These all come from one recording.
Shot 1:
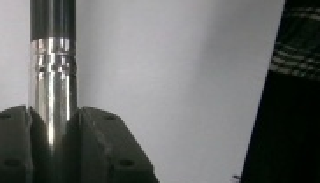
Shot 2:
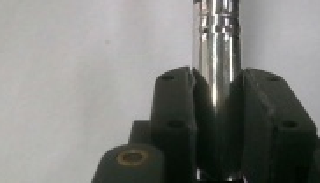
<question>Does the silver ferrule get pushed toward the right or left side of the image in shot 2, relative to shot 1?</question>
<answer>right</answer>
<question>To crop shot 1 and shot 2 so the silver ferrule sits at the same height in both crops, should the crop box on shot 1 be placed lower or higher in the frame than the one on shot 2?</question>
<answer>lower</answer>
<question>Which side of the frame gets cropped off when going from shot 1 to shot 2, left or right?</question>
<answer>right</answer>
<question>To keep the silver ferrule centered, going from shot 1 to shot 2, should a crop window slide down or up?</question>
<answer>up</answer>
